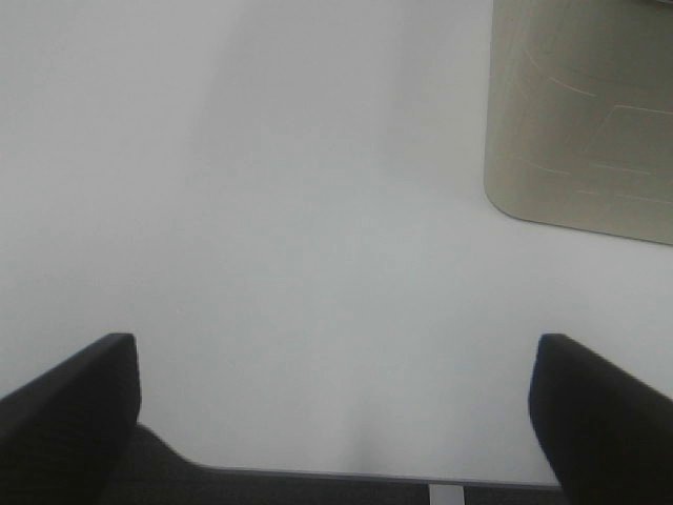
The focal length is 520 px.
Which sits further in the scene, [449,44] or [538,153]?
[449,44]

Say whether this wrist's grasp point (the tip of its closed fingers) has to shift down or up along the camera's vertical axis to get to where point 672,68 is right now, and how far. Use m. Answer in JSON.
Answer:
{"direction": "up", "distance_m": 0.113}

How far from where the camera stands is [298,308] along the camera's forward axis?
366 mm

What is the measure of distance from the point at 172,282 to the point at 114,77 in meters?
0.230

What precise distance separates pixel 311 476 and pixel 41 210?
0.914ft

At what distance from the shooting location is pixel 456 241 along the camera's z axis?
0.401 m

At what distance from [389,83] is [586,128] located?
219 mm

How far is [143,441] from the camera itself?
0.315m

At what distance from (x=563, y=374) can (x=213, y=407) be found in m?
0.266

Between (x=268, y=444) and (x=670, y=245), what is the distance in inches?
12.78

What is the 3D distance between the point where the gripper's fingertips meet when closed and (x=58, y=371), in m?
0.057

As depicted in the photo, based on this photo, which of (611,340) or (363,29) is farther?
(363,29)

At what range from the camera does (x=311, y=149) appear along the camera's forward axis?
445 mm

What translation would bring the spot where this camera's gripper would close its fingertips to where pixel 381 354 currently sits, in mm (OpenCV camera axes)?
(29, 48, 230)

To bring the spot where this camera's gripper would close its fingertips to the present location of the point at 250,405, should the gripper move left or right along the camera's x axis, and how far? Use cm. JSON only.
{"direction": "left", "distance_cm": 5.4}

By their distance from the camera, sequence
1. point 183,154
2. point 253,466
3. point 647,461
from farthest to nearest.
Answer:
point 183,154 > point 253,466 > point 647,461

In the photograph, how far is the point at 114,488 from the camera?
299 millimetres

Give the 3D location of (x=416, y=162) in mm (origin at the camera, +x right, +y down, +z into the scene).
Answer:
(67, -60, 441)

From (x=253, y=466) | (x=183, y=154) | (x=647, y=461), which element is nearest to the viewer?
(x=647, y=461)

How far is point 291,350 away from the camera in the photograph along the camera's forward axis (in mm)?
350

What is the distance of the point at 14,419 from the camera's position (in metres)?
0.078

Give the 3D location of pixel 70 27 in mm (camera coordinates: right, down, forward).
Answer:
(-262, -204, 525)

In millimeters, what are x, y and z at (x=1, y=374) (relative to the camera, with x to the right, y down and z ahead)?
(-210, 88, 333)

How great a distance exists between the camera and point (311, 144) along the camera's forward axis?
448mm

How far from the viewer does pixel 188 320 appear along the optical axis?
0.358m

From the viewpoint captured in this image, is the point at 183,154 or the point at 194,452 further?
the point at 183,154

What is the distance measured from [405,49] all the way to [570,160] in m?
0.236
